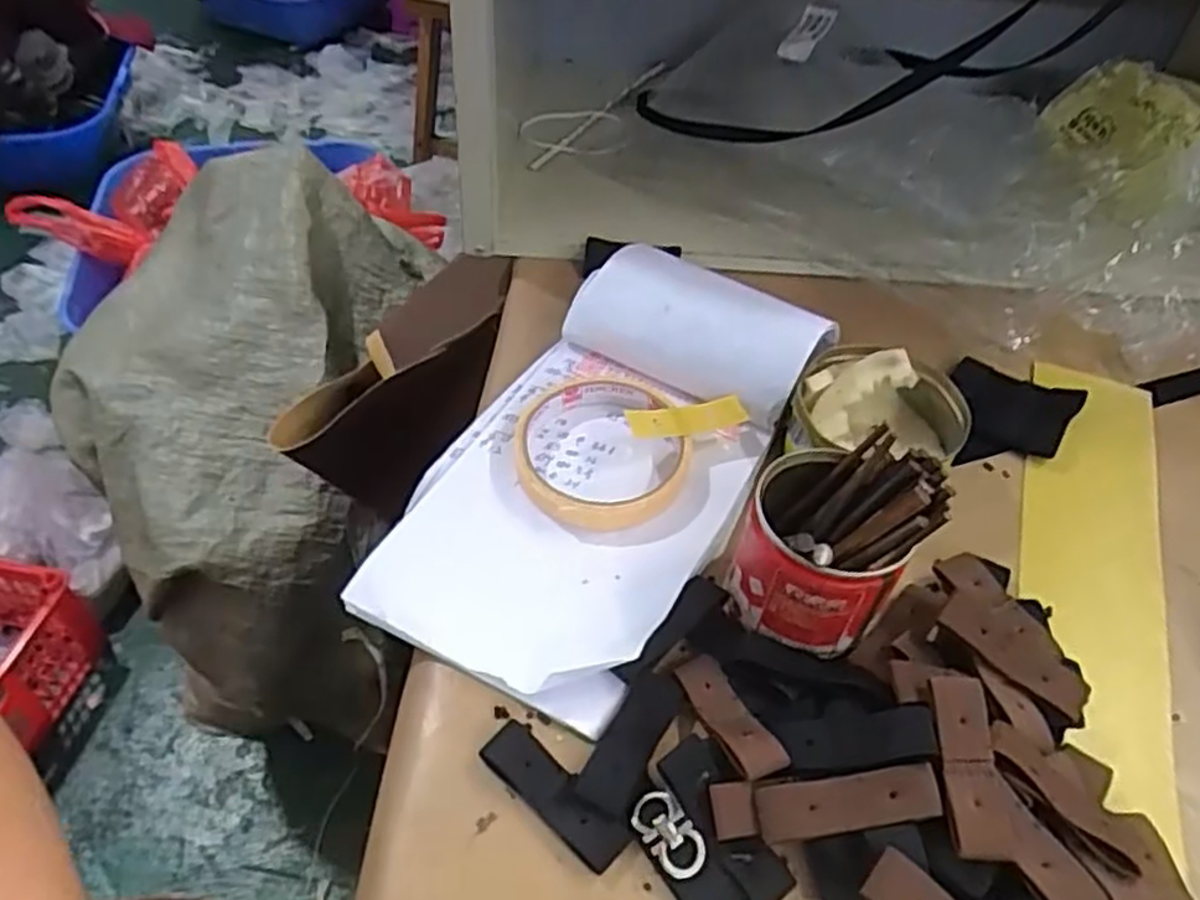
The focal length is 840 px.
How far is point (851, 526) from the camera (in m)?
0.315
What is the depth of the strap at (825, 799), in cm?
30.2
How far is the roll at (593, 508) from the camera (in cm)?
41.6
